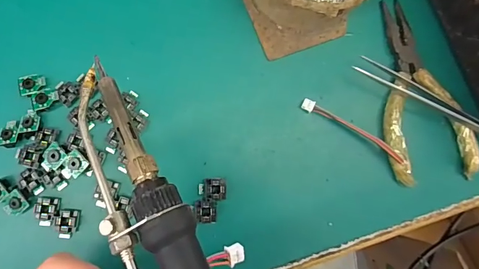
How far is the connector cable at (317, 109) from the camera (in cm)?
26.4
